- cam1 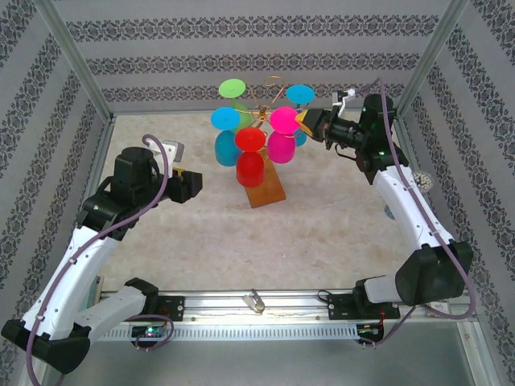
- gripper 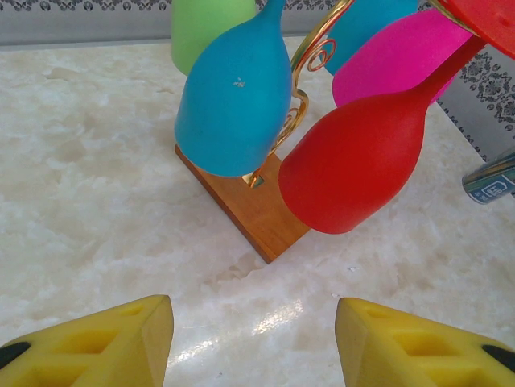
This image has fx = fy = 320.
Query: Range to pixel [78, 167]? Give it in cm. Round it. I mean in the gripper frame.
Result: 41
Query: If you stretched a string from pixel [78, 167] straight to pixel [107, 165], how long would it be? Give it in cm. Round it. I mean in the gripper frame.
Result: 4
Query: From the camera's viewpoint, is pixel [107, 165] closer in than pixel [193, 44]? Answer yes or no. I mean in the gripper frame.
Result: No.
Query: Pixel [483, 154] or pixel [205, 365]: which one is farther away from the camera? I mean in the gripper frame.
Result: pixel [483, 154]
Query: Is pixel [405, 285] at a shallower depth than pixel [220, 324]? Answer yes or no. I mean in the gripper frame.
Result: No.
